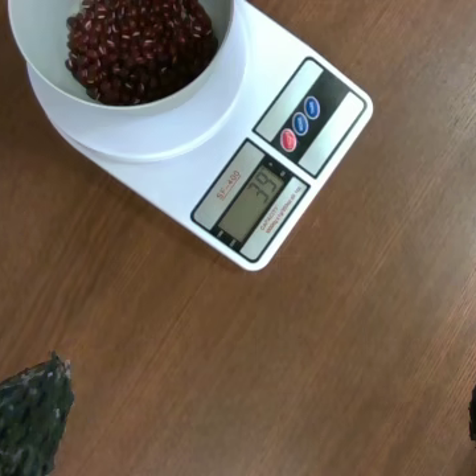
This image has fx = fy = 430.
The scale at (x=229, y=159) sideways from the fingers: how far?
0.033m to the left, more or less.
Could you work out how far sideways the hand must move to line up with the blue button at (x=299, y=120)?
0.015m to the right or so.
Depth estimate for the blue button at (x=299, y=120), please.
That's 0.303m.
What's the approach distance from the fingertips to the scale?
About 0.218m along the axis.
